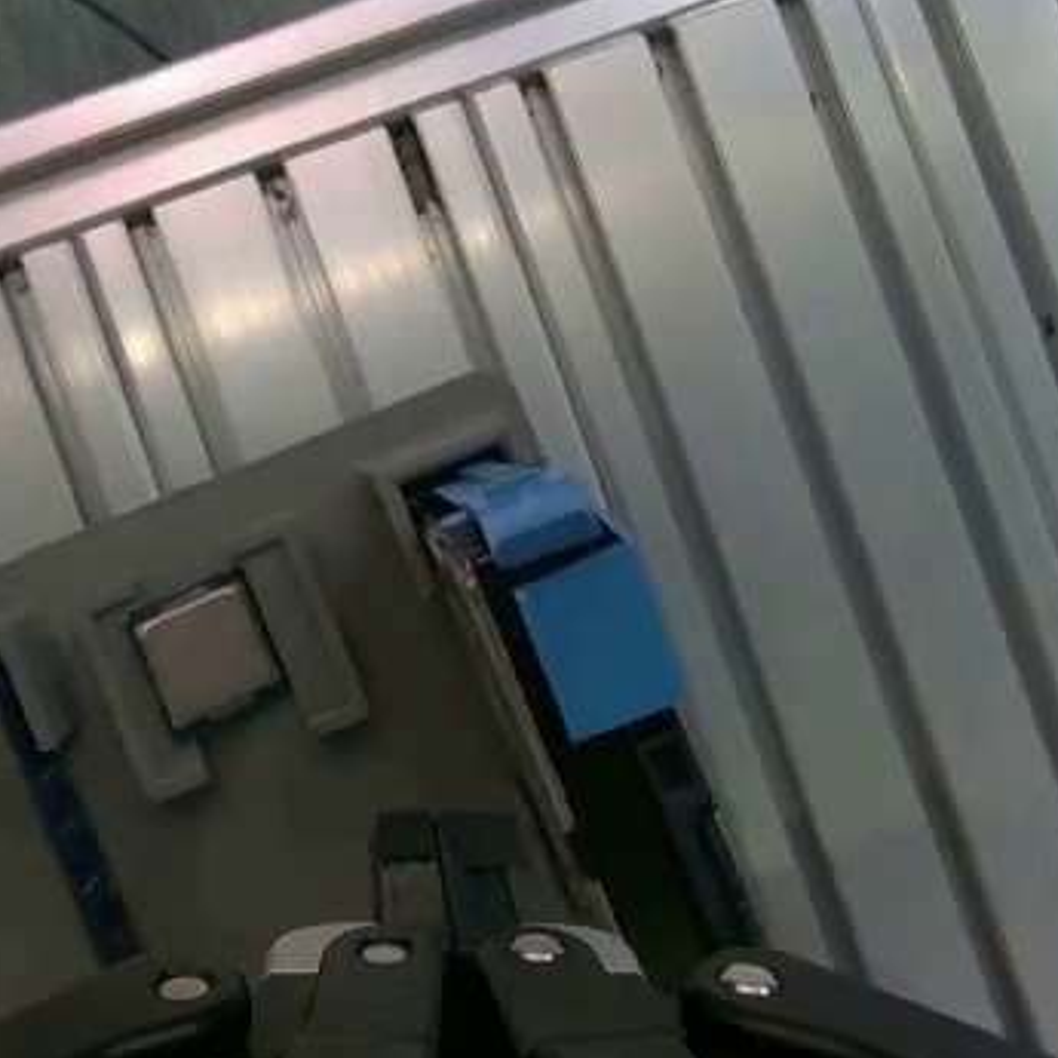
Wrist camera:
depth order the blue bracket vs the processor chip - farther = The processor chip
the processor chip real width = 1.2 inches
est. distance the processor chip seen at (200,654) to the blue bracket seen at (584,611) = 6.4 inches
